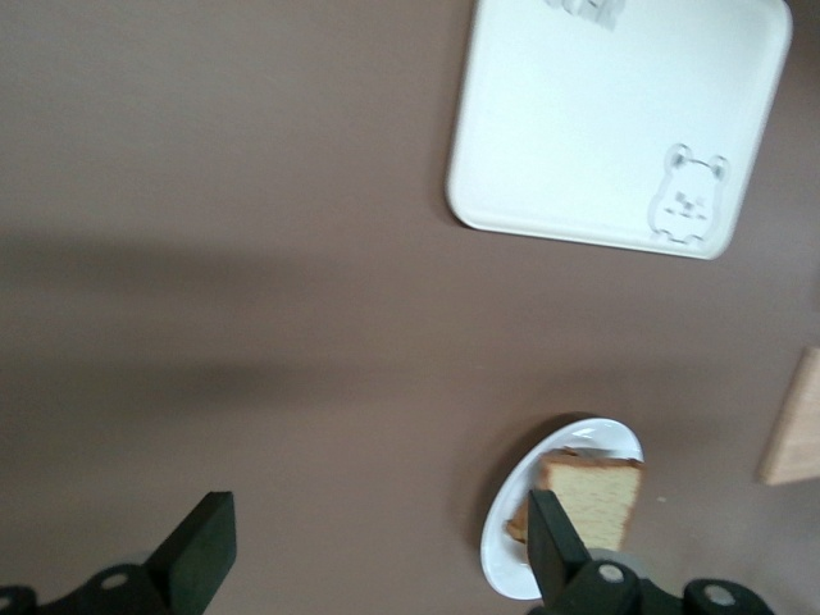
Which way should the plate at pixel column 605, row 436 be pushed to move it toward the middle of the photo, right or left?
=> left
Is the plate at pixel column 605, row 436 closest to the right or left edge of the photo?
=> right
